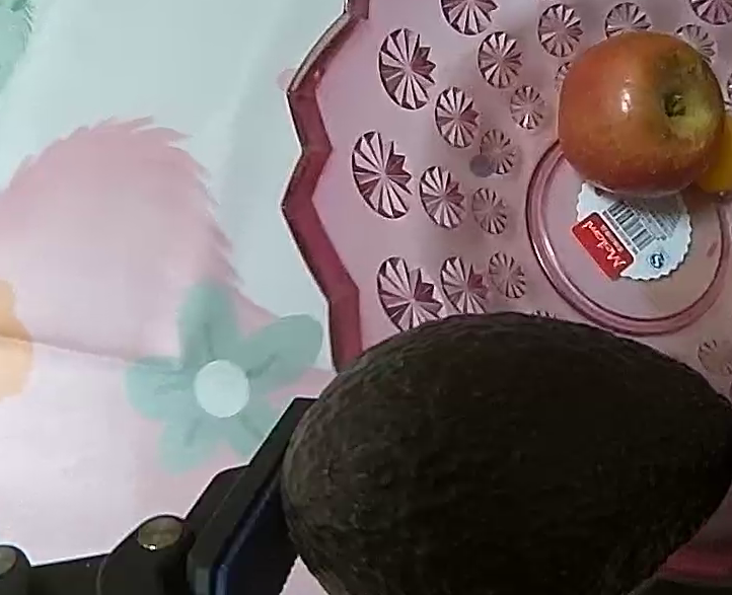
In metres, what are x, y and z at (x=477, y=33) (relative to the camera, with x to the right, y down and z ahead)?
(0.040, -0.103, 0.227)

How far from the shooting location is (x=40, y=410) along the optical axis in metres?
0.223

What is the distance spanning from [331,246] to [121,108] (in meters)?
0.145

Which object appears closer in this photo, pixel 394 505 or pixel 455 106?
pixel 394 505

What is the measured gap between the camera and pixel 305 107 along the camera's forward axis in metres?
0.178

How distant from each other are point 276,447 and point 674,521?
6.6cm

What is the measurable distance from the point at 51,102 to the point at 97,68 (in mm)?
27

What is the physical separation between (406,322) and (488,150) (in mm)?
93

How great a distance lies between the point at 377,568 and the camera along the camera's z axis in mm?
81

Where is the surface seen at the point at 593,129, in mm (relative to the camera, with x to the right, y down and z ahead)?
(80, -61, 208)

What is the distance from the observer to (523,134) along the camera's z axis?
0.808 ft

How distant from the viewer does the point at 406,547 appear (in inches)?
3.14

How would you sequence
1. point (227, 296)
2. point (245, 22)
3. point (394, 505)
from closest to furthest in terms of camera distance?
point (394, 505) → point (227, 296) → point (245, 22)

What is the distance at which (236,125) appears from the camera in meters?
0.252

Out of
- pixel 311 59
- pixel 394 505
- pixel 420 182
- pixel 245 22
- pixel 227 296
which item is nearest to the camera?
pixel 394 505

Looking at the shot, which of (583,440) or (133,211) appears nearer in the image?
(583,440)

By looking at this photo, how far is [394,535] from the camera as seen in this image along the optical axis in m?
0.080

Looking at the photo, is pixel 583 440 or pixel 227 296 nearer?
pixel 583 440

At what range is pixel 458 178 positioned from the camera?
0.745ft

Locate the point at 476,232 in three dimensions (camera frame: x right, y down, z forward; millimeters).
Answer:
(41, -24, 228)

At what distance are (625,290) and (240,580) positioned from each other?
0.664 ft

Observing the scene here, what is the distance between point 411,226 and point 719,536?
0.458 ft

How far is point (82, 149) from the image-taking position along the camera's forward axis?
247mm
